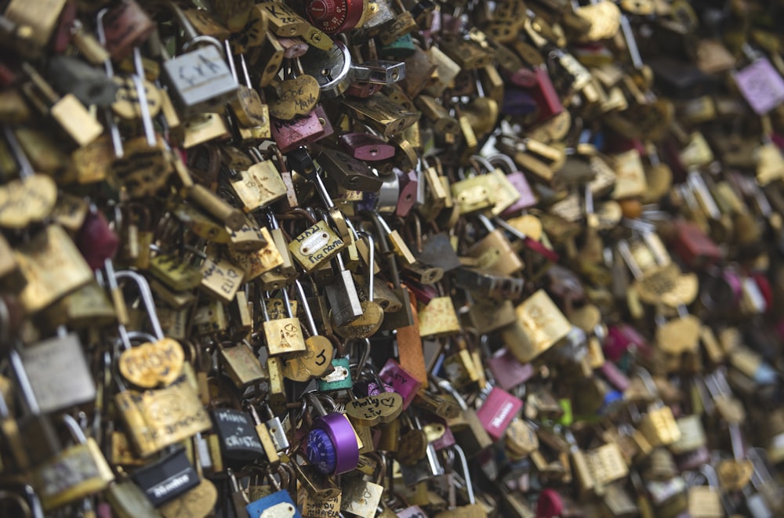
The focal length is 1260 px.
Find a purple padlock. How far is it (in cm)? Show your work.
Location: (332, 441)
Edge pixels: (312, 393), (342, 472)
Size in the image = sqrt((342 - 312)**2 + (472 - 393)**2) = 85 px
Real size ~ 5.8 cm
Distance from the camera = focal length * real size / size in the image = 1260 * 5.8 / 85 = 86.0 cm
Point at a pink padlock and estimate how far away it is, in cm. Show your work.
Location: (515, 182)
Edge pixels: (500, 153), (526, 208)
Size in the image = sqrt((526 - 500)**2 + (208 - 153)**2) = 61 px
Real size ~ 5.1 cm
Distance from the camera = focal length * real size / size in the image = 1260 * 5.1 / 61 = 105.3 cm
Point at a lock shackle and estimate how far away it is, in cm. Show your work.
Location: (143, 103)
Edge pixels: (133, 49), (151, 146)
Size in the image = sqrt((151 - 133)**2 + (146 - 49)**2) = 99 px
Real size ~ 6.0 cm
Distance from the camera = focal length * real size / size in the image = 1260 * 6.0 / 99 = 76.4 cm
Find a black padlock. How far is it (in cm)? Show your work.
Location: (167, 477)
Edge pixels: (141, 487), (194, 468)
Size in the image = sqrt((194 - 141)**2 + (487 - 468)**2) = 56 px
Real size ~ 3.4 cm
Distance from the camera = focal length * real size / size in the image = 1260 * 3.4 / 56 = 76.5 cm
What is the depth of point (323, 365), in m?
0.86
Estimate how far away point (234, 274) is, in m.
0.82
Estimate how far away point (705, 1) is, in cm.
134.4
